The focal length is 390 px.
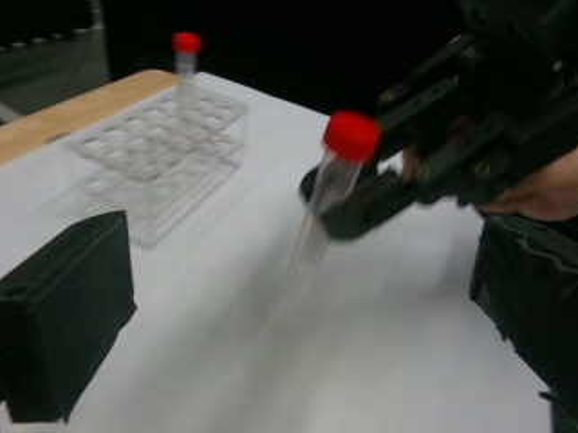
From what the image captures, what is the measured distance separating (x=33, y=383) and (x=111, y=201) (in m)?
0.32

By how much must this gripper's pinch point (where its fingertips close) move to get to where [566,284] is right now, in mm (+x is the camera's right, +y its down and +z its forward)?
(44, 4, -45)

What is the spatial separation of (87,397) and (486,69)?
10.89 inches

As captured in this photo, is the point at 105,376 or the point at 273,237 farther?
the point at 273,237

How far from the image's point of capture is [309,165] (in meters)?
0.46

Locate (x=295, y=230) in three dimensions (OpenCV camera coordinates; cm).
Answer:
(0.5, 1.3, 36.8)

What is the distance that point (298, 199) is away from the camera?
40.4 cm

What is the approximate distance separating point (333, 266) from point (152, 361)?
0.542ft

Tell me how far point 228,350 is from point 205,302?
4.4 cm

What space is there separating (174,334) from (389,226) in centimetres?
23.2

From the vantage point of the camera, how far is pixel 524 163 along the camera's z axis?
0.17 metres

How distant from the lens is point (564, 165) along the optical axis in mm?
193

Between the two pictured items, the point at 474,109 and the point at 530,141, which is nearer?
the point at 530,141

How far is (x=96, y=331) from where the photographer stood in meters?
0.08

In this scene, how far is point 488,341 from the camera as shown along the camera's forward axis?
309 millimetres

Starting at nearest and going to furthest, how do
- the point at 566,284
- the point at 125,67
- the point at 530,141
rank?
1. the point at 566,284
2. the point at 530,141
3. the point at 125,67

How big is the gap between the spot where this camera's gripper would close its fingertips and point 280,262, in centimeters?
22.3

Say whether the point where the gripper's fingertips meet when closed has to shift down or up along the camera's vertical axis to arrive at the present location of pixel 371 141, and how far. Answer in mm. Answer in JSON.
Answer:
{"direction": "up", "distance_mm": 38}

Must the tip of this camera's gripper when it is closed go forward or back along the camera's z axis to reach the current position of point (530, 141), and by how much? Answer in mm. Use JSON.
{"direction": "forward", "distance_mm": 47}

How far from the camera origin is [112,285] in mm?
84

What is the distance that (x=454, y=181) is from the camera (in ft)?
0.55

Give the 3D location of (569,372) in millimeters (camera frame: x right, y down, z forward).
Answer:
(47, 27, 69)

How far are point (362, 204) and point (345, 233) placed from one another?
0.02 meters

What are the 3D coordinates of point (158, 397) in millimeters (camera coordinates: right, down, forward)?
(-80, 110, 232)

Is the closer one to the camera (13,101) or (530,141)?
(530,141)

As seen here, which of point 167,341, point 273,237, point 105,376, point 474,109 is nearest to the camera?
point 474,109

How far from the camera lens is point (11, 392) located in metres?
0.06
